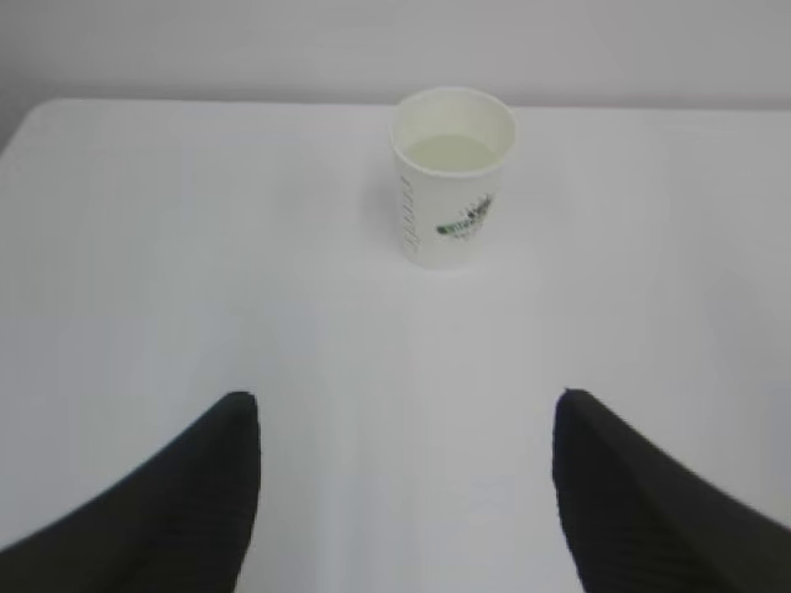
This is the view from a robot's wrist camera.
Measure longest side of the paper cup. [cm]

Roughly 12.9 cm.

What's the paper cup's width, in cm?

Roughly 6.3 cm.

